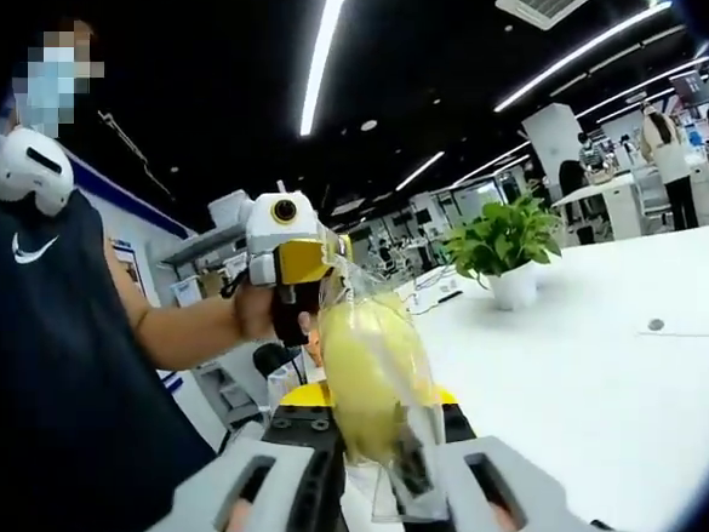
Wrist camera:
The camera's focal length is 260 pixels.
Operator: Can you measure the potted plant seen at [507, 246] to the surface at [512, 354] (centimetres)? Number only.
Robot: 26.8
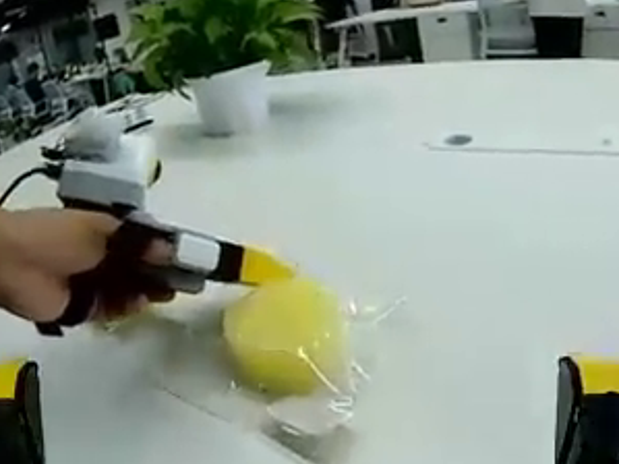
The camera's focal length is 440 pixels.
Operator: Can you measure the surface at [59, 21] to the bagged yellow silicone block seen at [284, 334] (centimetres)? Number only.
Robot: 632.3
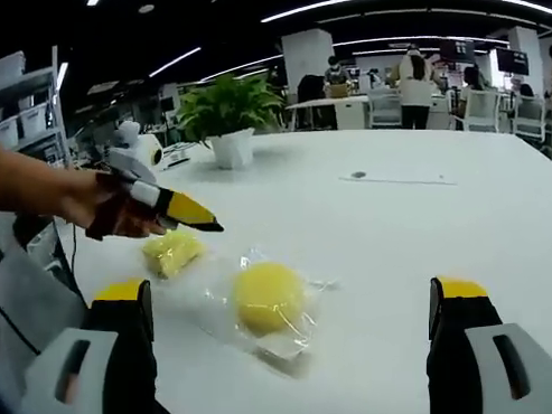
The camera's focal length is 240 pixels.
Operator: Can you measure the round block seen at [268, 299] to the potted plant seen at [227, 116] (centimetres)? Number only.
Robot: 63.5
